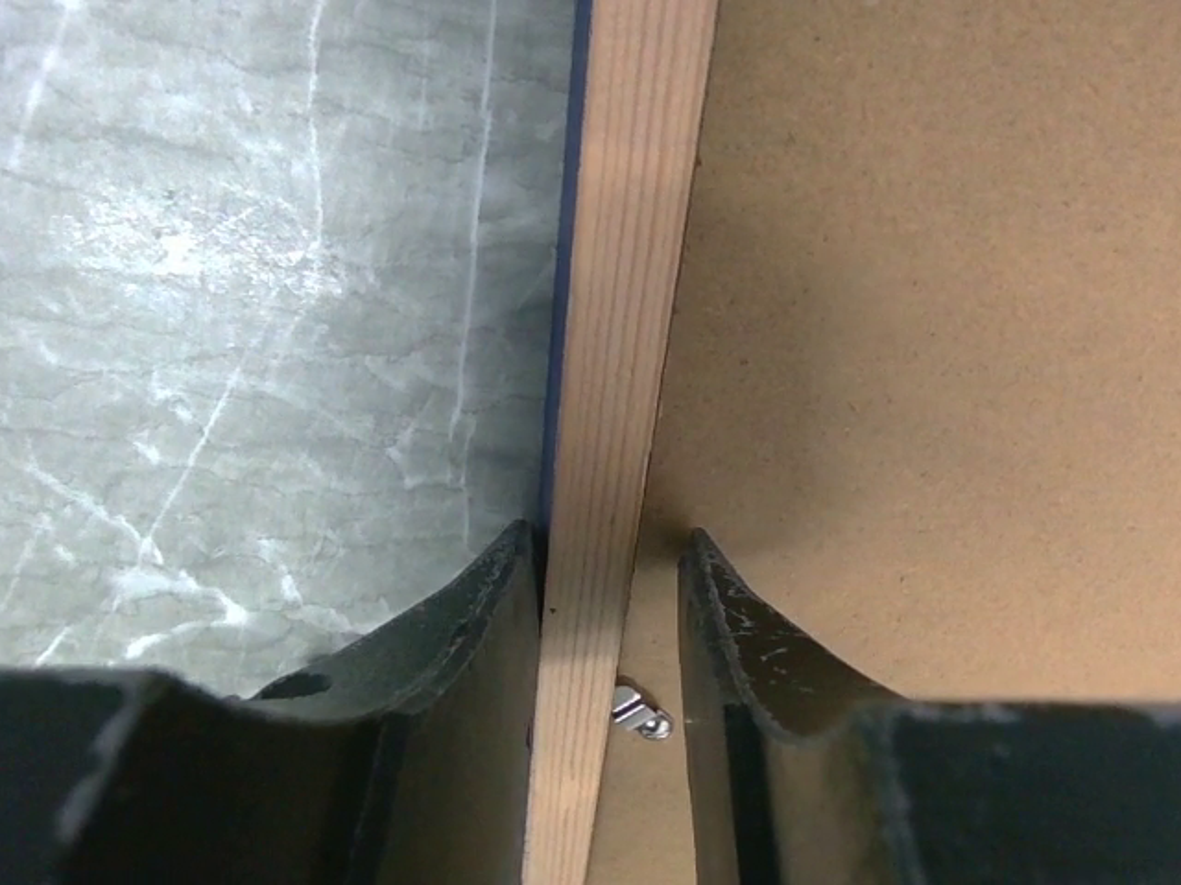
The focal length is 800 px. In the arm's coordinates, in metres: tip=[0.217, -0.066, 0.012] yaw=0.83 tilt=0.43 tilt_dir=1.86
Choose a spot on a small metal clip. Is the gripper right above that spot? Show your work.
Small metal clip: at (635, 714)
Going straight down, the gripper lands at: (614, 540)
Error right in the image ≈ 0.004 m
Error up in the image ≈ -0.047 m
Image right, in the arm's axes = (cos(yaw), sin(yaw)) = (cos(0.83), sin(0.83)) = (0.675, 0.738)
Image up, in the arm's axes = (-sin(yaw), cos(yaw)) = (-0.738, 0.675)
Move = error right × image right + error up × image up = 0.004 × (0.675, 0.738) + (-0.047) × (-0.738, 0.675) = (0.037, -0.029) m
Target = tip + move = (0.217, -0.066) + (0.037, -0.029) = (0.254, -0.095) m
Distance to move = √(0.037² + (-0.029)²) = 0.047 m
Lined up (within 0.02 m)? 0.047 ≥ 0.02, so no
